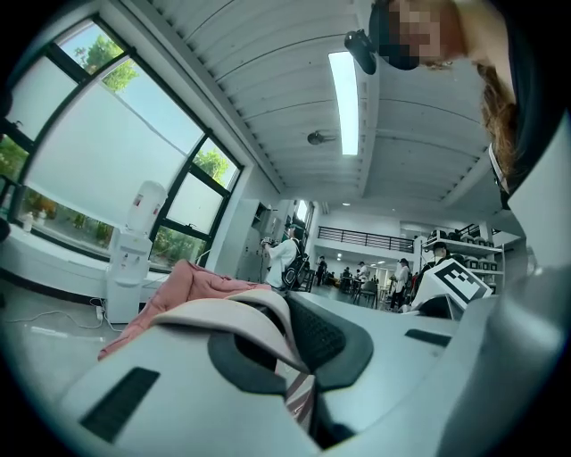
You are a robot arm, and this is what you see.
What's the distance from my viewpoint to pixel [284, 253]? (Unit: meters) Digits only.
1.59
Now find how far pixel [258, 159] is from pixel [201, 206]. (Unit: meters) Digits only.
1.40
For this photo, is pixel [258, 159] or pixel [201, 206] closer to the camera?
pixel [201, 206]
